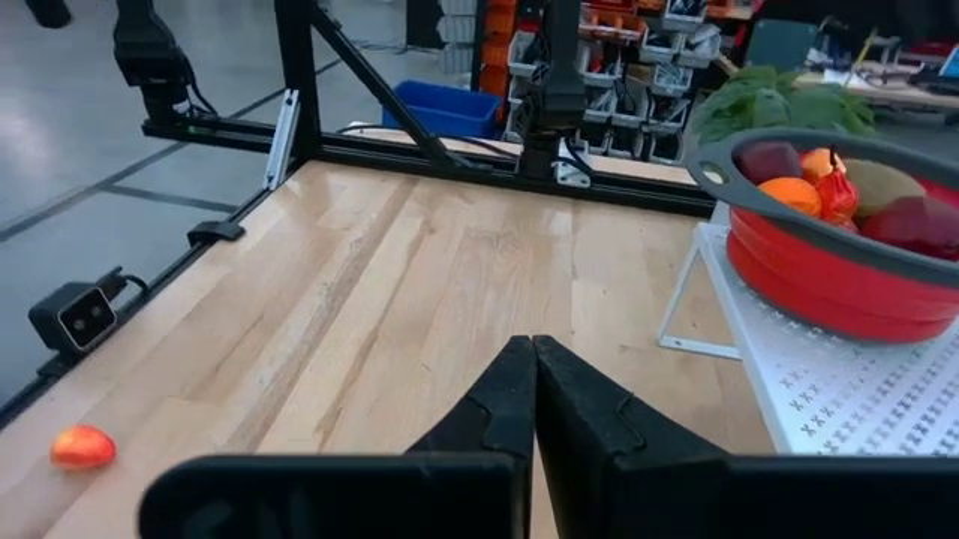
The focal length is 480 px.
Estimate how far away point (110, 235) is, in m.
2.036
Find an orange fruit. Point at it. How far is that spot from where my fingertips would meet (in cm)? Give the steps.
Where the fingertips would meet: at (528, 355), depth ≈ 10.9 cm
Orange fruit: at (84, 448), depth ≈ 32.6 cm
Ahead = object depth − fingertip depth = 32.6 − 10.9 = 21.7 cm
Right of the fingertips ≈ -28.1 cm
Down from the fingertips ≈ 10.1 cm
Distance = √(ahead² + right² + down²) = √(21.7² + (-28.1)² + 10.1²) = 36.9 cm
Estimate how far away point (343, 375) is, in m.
0.424
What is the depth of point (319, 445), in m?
0.366
